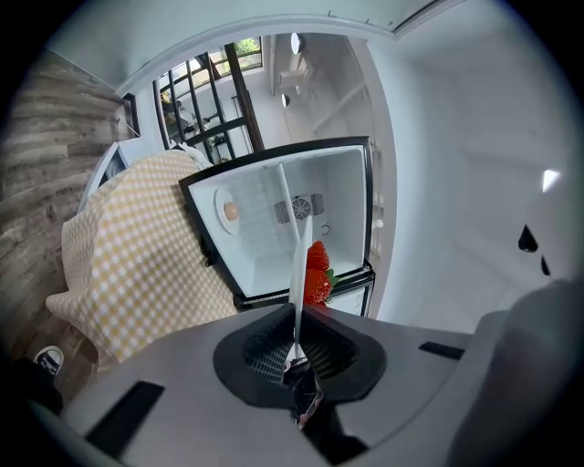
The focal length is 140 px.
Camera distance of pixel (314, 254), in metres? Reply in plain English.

Maybe 0.130 meters.

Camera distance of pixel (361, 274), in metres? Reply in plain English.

Maybe 0.429 meters.

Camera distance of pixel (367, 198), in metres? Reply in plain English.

Maybe 0.328 meters.

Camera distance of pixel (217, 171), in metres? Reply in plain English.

Maybe 0.268 meters.

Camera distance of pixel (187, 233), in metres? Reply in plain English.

Maybe 0.314 meters.

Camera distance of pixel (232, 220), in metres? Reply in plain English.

Maybe 0.466 meters.

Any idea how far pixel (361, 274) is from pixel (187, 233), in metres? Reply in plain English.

Just about 0.544 meters.

